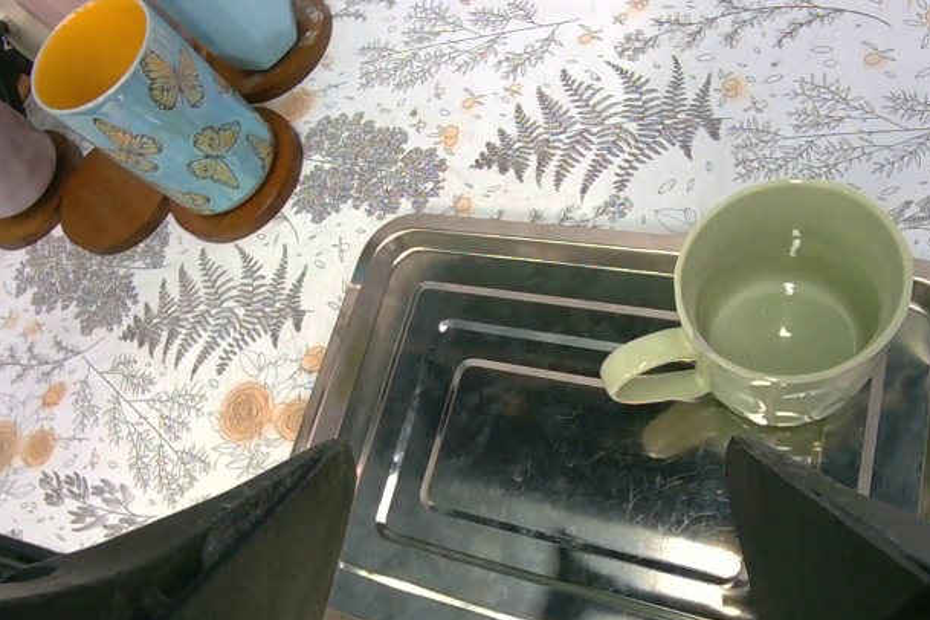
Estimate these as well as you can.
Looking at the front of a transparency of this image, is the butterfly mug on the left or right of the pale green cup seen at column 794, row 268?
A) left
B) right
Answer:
A) left
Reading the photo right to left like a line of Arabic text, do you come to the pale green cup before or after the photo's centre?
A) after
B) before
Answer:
B) before
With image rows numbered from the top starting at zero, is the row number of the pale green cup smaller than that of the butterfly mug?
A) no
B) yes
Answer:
A) no
